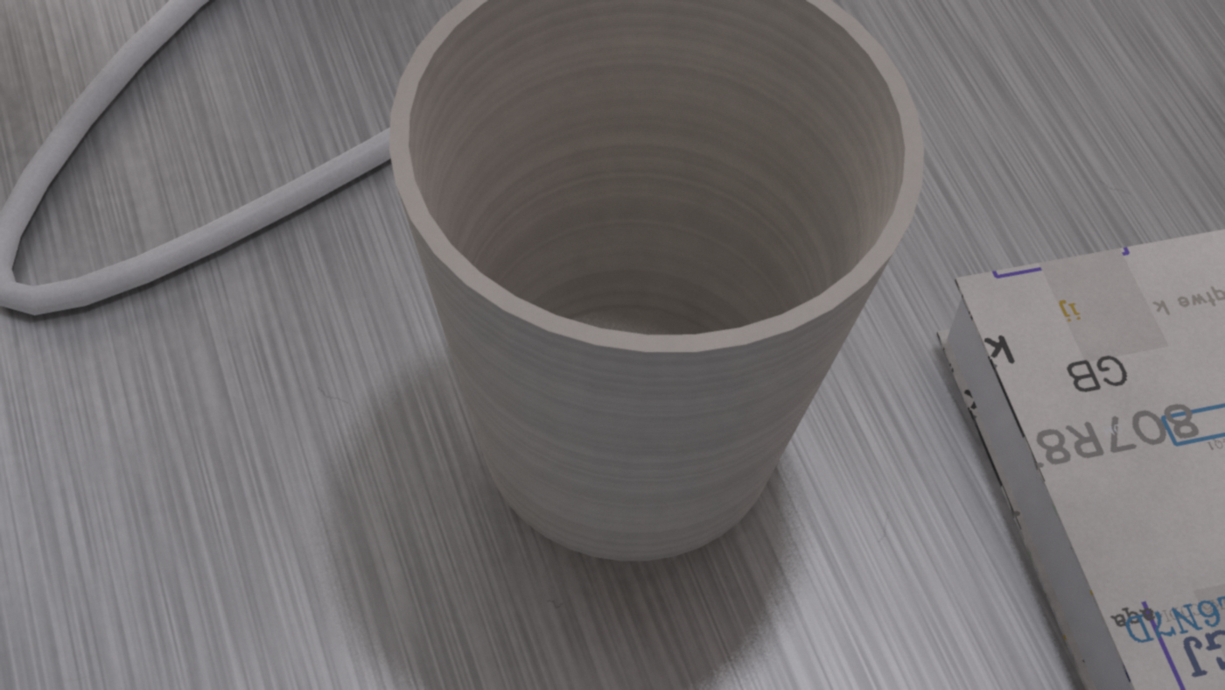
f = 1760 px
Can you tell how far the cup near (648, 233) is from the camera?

approx. 34.5 centimetres

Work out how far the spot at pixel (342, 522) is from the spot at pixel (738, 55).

approx. 11.5 centimetres

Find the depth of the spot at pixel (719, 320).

approx. 35.4 centimetres

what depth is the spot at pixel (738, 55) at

approx. 30.9 centimetres

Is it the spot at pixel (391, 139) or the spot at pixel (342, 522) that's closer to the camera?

the spot at pixel (391, 139)

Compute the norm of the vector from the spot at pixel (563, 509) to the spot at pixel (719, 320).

approx. 5.9 centimetres

